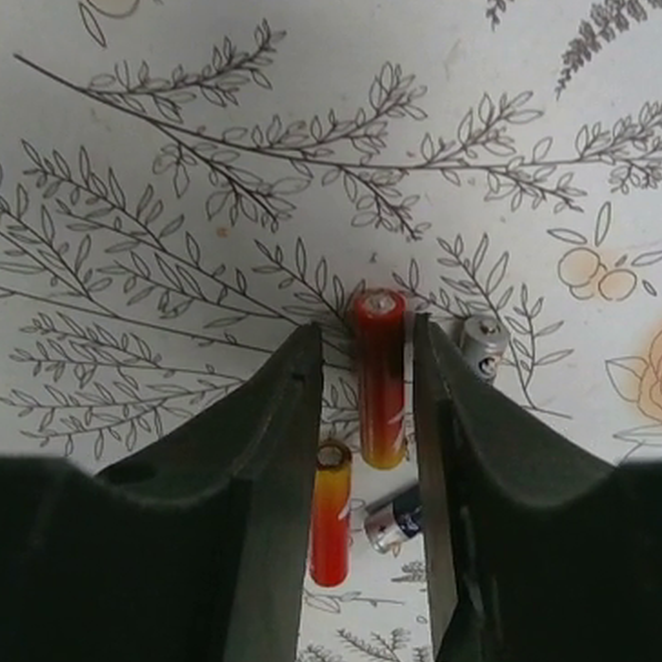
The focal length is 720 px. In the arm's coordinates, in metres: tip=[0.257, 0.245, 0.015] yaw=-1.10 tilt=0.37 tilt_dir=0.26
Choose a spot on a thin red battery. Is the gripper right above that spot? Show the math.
Thin red battery: pixel (379, 310)
Where the gripper would land: (366, 338)
Offset right in the image ≈ 0.002 m
Offset up in the image ≈ 0.007 m
Image right, in the arm's axes = (cos(yaw), sin(yaw)) = (cos(-1.10), sin(-1.10)) = (0.454, -0.891)
Image up, in the arm's axes = (-sin(yaw), cos(yaw)) = (0.891, 0.454)
Move = offset right · image right + offset up · image up = 0.002 · (0.454, -0.891) + 0.007 · (0.891, 0.454) = (0.007, 0.001) m
Target = tip + move = (0.257, 0.245) + (0.007, 0.001) = (0.264, 0.246) m
Distance to move = √(0.007² + 0.001²) = 0.007 m
Lined up (within 0.02 m)? 0.007 < 0.02, so yes
